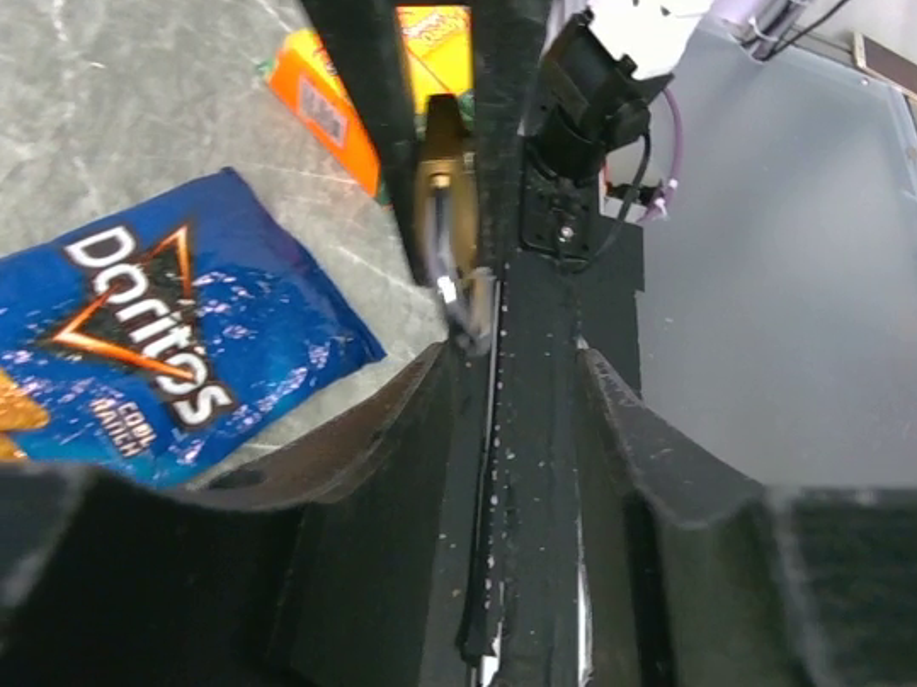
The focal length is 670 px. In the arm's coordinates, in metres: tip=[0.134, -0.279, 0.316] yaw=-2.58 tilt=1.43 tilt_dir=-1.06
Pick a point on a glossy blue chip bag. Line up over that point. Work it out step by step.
Glossy blue chip bag: at (172, 325)
Where the gripper would land: (363, 557)
Offset right in the picture ≈ -0.131 m
Offset up in the picture ≈ 0.111 m
Picture right, in the arm's axes = (cos(yaw), sin(yaw)) = (cos(-2.58), sin(-2.58)) = (-0.846, -0.533)
Picture up, in the arm's axes = (-sin(yaw), cos(yaw)) = (0.533, -0.846)
Move = offset right * picture right + offset up * picture up = -0.131 * (-0.846, -0.533) + 0.111 * (0.533, -0.846) = (0.170, -0.024) m
Target = tip + move = (0.134, -0.279) + (0.170, -0.024) = (0.304, -0.303) m
Length of the move = sqrt(0.170^2 + (-0.024)^2) = 0.172 m
Lined up before moving (within 0.02 m)? 0.172 >= 0.02, so no
